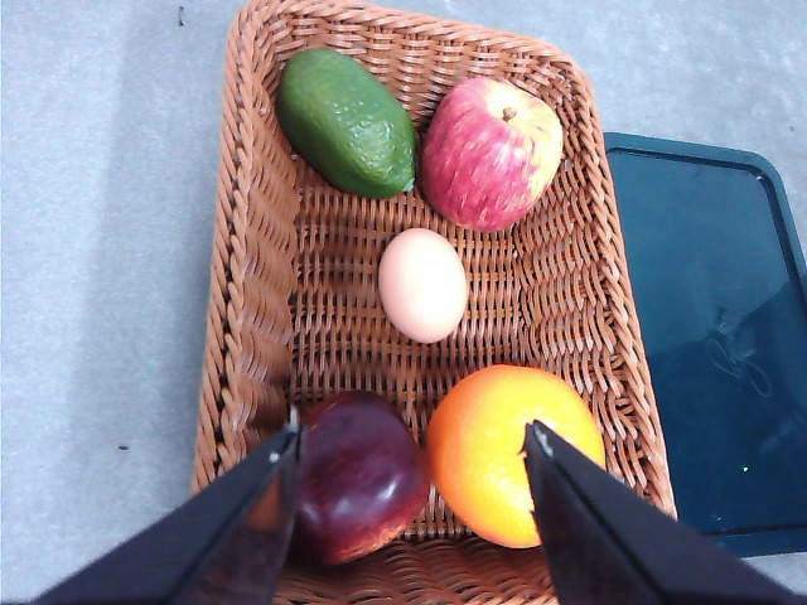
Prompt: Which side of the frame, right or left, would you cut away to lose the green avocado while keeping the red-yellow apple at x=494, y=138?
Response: left

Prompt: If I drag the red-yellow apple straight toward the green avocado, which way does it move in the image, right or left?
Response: left

